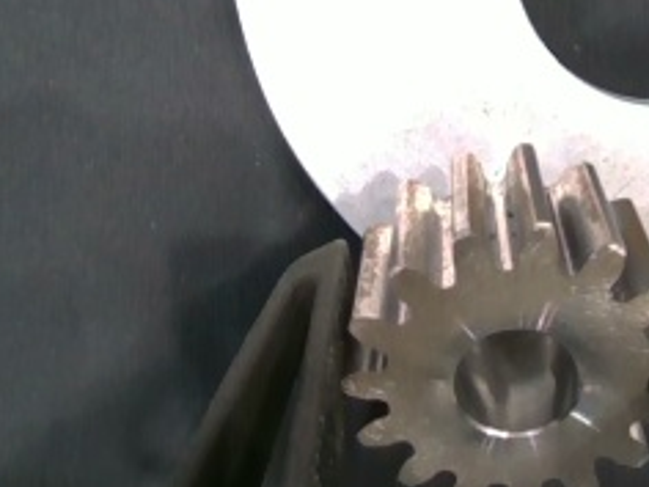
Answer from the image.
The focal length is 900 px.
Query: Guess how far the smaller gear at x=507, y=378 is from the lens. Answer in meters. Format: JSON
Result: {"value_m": 0.110}
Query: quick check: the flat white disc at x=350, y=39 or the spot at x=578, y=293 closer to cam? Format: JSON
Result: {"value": "spot at x=578, y=293"}
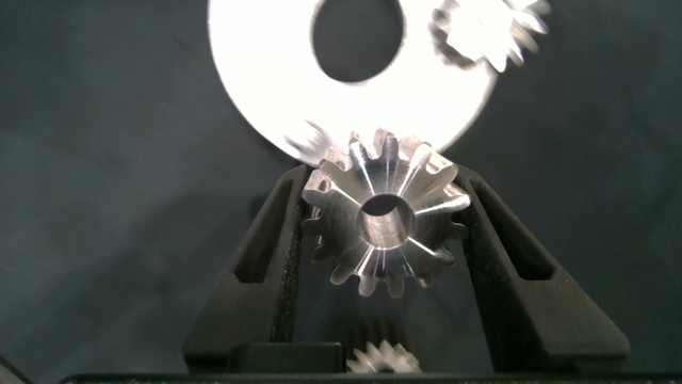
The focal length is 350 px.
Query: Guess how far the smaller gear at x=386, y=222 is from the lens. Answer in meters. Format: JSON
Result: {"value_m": 0.111}
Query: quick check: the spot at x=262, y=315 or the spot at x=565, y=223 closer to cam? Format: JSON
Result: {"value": "spot at x=262, y=315"}
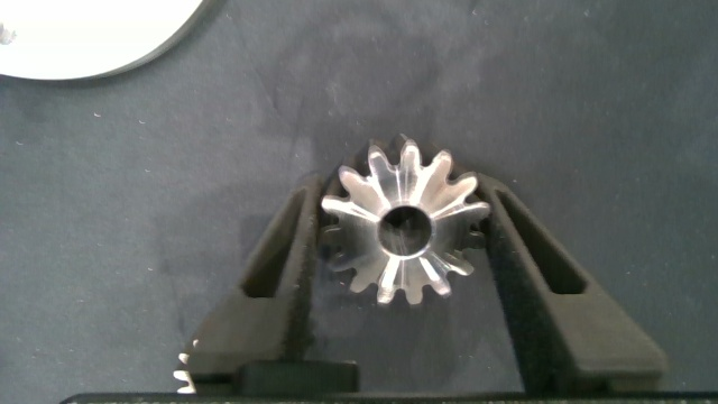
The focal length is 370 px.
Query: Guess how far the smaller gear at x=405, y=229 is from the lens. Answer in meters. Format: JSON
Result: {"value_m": 0.115}
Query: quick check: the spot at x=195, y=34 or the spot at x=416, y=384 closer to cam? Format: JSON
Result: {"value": "spot at x=195, y=34"}
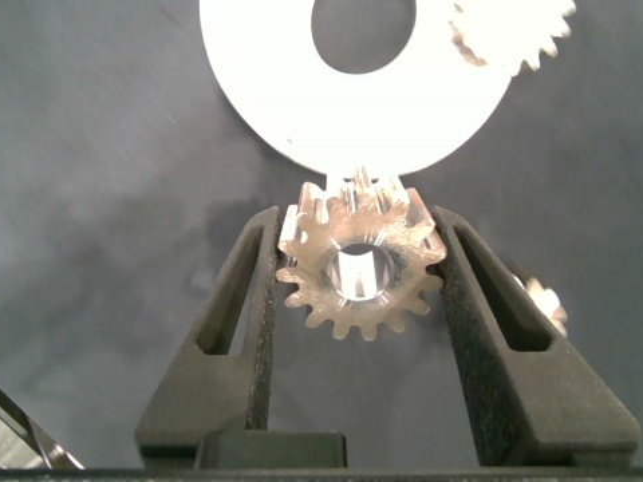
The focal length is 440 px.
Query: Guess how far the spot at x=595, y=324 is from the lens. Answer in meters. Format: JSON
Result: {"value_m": 0.240}
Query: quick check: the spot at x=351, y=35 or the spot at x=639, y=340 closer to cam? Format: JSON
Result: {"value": "spot at x=351, y=35"}
